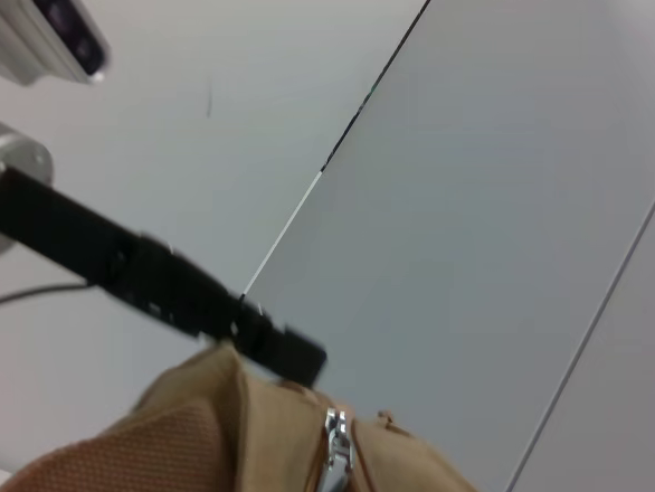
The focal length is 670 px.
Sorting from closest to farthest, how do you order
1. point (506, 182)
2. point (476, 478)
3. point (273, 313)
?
point (476, 478), point (506, 182), point (273, 313)

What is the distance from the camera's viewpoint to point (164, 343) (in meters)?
0.761

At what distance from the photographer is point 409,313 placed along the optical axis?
0.639 meters

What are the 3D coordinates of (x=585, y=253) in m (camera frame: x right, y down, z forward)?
(0.212, 0.006, 0.562)

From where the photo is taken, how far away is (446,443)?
54.7 cm

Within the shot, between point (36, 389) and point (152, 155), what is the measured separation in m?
0.263

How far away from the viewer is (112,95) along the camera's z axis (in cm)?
67.8

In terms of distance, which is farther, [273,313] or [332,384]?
[273,313]

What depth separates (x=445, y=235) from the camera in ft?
2.177

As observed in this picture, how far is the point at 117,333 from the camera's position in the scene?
2.383 feet

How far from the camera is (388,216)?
0.728 meters

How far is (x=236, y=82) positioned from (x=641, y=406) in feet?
1.685

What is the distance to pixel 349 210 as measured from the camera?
2.530 ft

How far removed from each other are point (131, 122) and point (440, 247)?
0.337 metres

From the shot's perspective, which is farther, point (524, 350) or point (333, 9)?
point (333, 9)

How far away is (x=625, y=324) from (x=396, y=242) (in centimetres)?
25.1

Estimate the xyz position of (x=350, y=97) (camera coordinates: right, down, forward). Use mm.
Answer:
(29, -186, 848)
